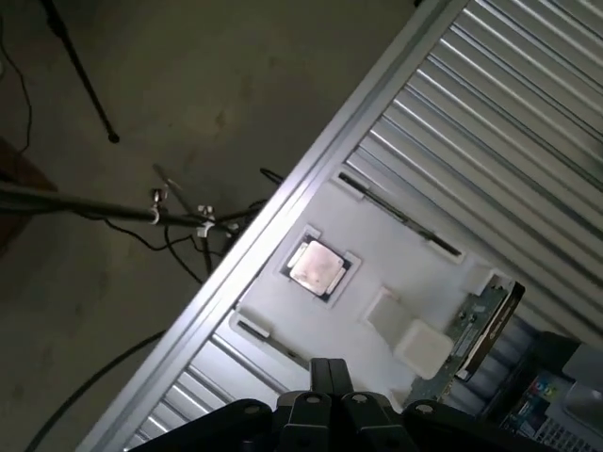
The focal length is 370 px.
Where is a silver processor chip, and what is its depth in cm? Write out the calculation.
Position in the image: (317, 268)
Opposite edges: (294, 253), (337, 282)
Span in pixels = sqrt((337 - 294)^2 + (282 - 253)^2) = 52 px
Real span ≈ 4.9 cm
Distance from the camera = focal length * real span / span in pixels = 370 * 4.9 / 52 = 34.9 cm
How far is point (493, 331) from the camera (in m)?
0.29
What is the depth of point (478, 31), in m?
0.38
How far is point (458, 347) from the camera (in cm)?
30.6
